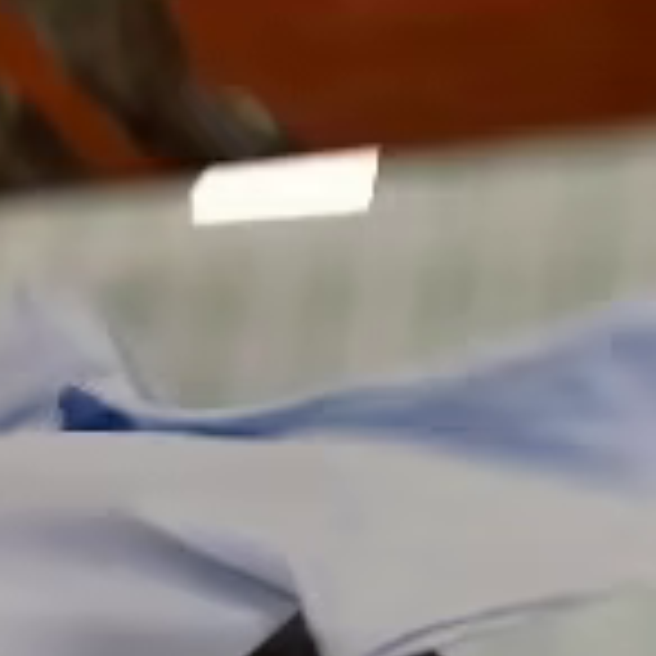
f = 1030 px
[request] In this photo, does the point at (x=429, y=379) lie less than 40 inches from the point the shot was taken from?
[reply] Yep.
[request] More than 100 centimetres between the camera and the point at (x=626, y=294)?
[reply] Nope.
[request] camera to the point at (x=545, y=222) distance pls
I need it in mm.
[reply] Its depth is about 566 millimetres.
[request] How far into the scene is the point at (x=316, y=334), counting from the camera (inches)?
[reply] The point at (x=316, y=334) sits about 24.3 inches away.
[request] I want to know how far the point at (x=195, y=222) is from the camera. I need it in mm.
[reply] It's roughly 693 millimetres from the lens.
